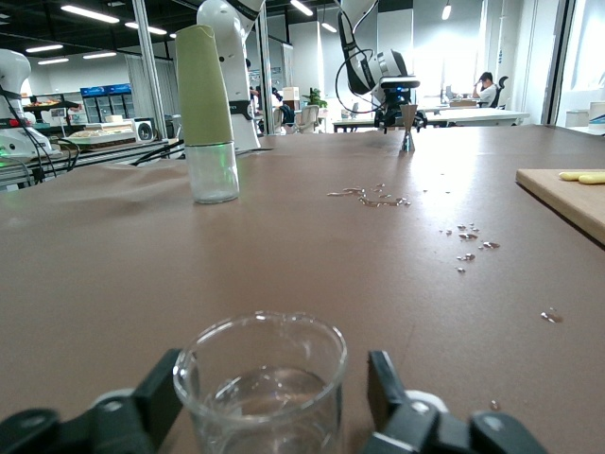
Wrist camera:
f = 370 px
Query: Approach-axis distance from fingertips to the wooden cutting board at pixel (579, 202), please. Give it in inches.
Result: Around 8.2 inches to go.
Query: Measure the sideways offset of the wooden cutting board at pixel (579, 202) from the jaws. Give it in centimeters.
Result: Should be 29.0 centimeters right.
